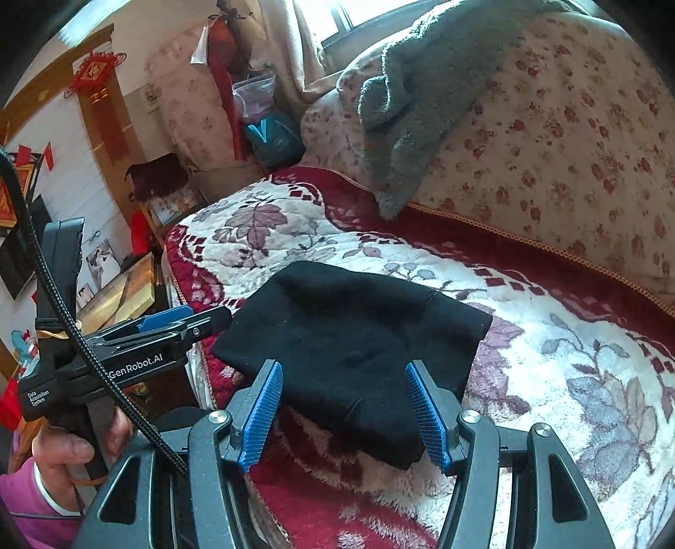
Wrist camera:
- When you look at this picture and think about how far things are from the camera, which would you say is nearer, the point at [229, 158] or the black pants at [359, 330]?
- The black pants at [359, 330]
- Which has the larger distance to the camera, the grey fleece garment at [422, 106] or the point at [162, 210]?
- The point at [162, 210]
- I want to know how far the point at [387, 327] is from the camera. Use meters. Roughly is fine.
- 0.21 meters
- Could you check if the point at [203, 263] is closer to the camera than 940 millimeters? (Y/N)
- Y
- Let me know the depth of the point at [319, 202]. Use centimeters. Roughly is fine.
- 61 centimeters
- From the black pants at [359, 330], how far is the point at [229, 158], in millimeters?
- 1456 millimeters
